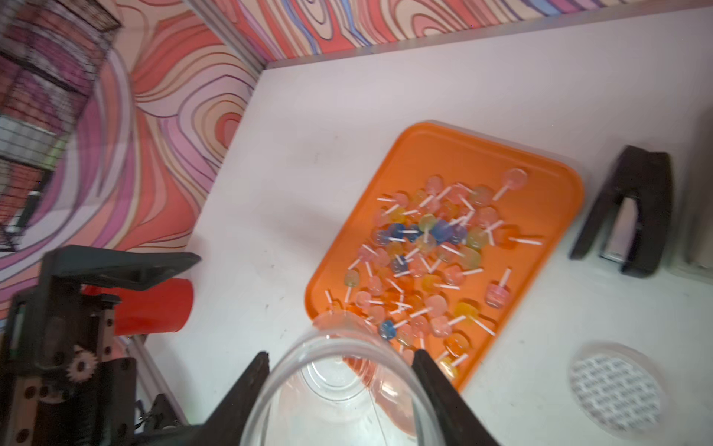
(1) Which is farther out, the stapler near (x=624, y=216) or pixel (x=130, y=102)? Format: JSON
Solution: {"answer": "pixel (x=130, y=102)"}
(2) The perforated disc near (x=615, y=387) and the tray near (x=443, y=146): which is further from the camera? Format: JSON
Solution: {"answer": "tray"}
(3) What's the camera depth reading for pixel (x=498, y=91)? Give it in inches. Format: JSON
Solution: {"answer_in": 12.8}
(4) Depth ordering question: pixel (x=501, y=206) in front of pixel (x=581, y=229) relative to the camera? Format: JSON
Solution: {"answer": false}
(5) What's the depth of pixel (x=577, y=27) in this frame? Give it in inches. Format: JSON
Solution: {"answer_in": 11.7}
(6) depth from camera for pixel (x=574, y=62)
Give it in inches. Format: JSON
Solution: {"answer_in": 11.4}
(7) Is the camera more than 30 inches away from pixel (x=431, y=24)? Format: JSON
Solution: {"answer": false}
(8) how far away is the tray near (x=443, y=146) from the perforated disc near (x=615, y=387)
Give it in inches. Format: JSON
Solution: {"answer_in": 10.8}
